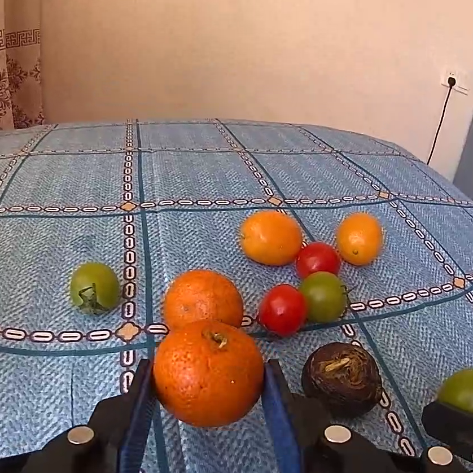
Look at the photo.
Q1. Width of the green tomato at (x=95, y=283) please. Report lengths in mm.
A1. 27 millimeters

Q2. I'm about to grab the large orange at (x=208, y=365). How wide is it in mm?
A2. 36 millimeters

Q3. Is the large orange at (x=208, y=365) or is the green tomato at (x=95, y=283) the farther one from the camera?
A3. The green tomato

